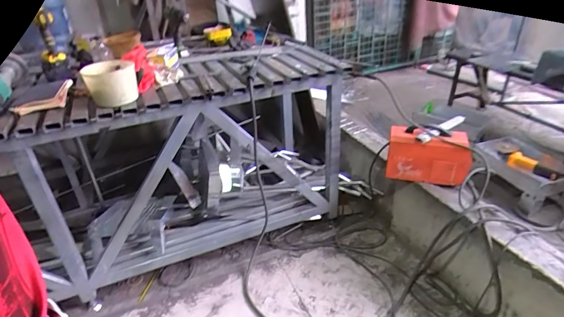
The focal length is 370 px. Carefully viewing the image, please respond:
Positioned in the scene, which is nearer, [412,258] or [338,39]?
[412,258]

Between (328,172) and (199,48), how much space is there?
0.851 m

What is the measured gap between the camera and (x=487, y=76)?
7.451ft

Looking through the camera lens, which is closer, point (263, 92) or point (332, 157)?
point (263, 92)

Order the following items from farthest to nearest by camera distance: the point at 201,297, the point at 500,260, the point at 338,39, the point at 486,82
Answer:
the point at 338,39 → the point at 486,82 → the point at 201,297 → the point at 500,260

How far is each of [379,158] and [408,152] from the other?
265 millimetres

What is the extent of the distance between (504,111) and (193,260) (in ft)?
6.070

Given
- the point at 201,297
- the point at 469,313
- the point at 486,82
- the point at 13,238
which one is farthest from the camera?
the point at 486,82

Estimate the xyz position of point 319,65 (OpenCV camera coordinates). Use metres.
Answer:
(0.154, -0.381, 1.513)

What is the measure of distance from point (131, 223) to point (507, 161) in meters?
1.593

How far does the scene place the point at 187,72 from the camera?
4.959ft

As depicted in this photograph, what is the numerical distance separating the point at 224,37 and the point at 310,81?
54.7cm

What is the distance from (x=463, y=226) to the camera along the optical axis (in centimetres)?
138.2

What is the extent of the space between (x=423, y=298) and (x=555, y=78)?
3.970 feet

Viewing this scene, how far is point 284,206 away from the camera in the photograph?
1.790 meters

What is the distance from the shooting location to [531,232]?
1.266 meters

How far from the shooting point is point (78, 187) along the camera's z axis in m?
1.826

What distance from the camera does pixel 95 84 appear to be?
118.1 centimetres

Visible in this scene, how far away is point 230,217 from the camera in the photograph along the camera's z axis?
1736mm

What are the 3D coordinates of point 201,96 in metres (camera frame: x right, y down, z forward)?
(-0.292, -0.226, 1.329)

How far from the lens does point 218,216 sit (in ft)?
5.757

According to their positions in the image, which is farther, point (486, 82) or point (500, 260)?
point (486, 82)

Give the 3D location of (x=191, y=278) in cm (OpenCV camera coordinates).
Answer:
(-40.3, 53.6, 164.6)
